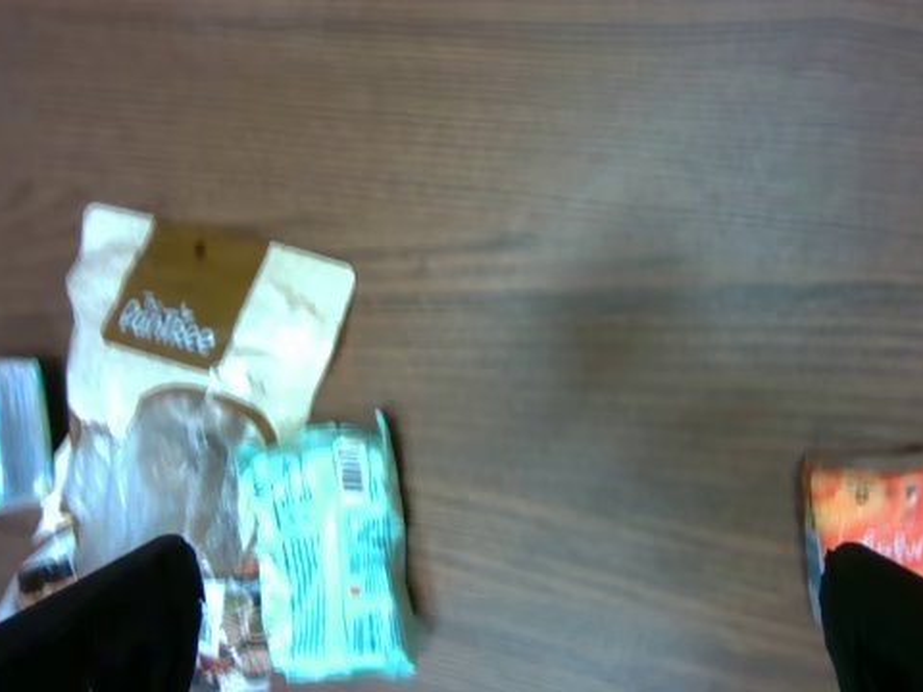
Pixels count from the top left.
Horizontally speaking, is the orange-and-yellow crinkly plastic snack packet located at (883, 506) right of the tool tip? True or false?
true
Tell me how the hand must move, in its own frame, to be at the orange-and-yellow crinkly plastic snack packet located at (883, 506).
13.6 cm to the right, 8.4 cm down, 11.8 cm forward
